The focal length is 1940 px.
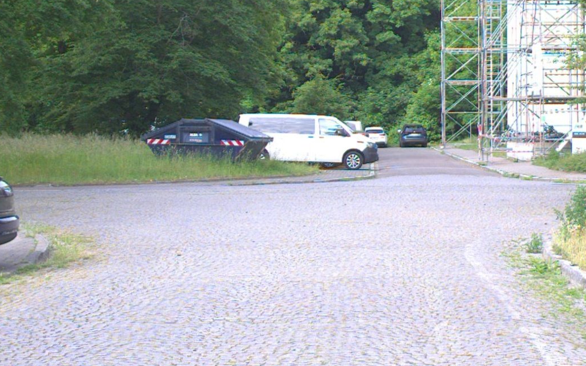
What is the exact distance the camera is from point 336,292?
17808 millimetres

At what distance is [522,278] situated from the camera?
20.0m

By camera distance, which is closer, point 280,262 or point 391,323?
point 391,323

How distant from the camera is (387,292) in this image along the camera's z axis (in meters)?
17.9

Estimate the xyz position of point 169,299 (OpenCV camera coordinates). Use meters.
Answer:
(-1.09, 1.03, 17.25)

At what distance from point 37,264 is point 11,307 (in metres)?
5.63

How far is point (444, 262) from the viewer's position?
2242cm

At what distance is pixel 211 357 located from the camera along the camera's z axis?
506 inches

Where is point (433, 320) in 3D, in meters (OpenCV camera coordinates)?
(1.13, 1.11, 15.71)

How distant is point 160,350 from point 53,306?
4.15 metres

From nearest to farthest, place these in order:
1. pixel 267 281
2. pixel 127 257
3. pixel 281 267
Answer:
pixel 267 281
pixel 281 267
pixel 127 257

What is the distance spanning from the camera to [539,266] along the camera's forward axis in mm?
22222

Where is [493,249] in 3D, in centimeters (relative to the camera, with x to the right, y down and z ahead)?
(254, 84, 2459)

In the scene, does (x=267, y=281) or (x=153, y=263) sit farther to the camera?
(x=153, y=263)

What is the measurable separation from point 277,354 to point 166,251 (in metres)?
11.8

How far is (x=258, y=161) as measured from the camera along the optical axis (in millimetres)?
56161

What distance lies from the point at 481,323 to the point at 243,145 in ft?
134

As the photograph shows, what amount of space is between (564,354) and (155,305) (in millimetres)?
4688

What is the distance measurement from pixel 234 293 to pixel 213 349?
4.61 meters

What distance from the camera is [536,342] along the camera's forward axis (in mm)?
13987

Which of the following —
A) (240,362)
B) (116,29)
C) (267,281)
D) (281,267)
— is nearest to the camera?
(240,362)

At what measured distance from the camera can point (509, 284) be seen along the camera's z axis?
19.3 meters

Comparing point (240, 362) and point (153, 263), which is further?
point (153, 263)
